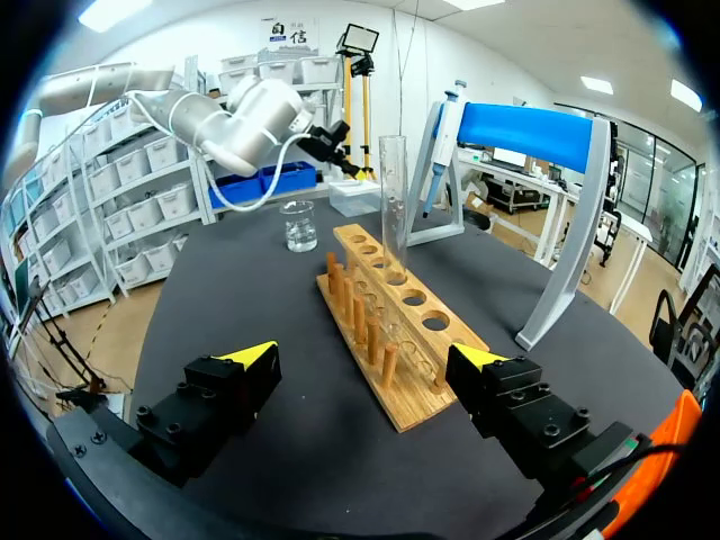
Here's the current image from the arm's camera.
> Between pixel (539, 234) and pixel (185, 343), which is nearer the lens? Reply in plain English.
That would be pixel (185, 343).
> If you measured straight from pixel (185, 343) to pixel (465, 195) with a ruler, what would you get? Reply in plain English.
~2.556 m
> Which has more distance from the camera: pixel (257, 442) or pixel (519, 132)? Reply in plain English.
I think pixel (519, 132).
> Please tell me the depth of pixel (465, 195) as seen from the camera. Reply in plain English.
That's 2.280 m.
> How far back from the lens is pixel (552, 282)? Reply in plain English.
It's 0.196 m away.
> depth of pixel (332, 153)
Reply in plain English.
0.495 m or so.
